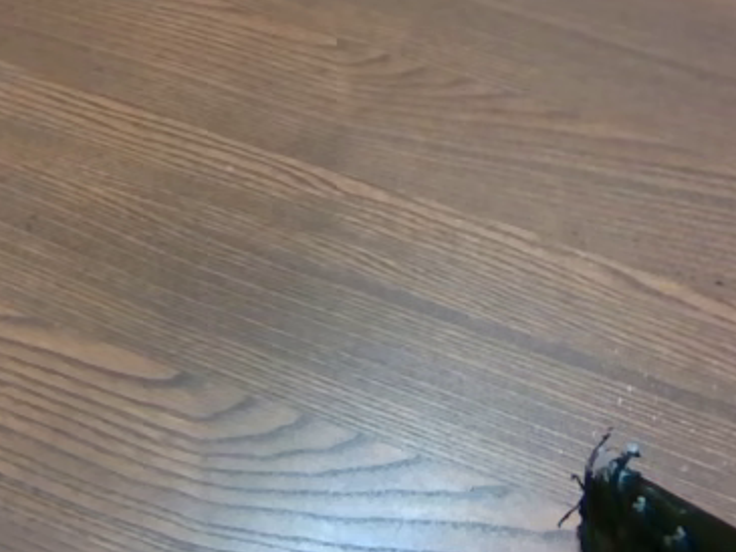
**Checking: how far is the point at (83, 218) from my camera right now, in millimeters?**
378 millimeters

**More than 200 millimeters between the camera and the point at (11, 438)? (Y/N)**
Y

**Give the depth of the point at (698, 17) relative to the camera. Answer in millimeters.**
591 millimeters

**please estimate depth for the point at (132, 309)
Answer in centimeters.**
35.8 centimeters

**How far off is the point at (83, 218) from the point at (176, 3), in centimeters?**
20.2 centimeters

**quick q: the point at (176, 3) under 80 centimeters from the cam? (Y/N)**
Y

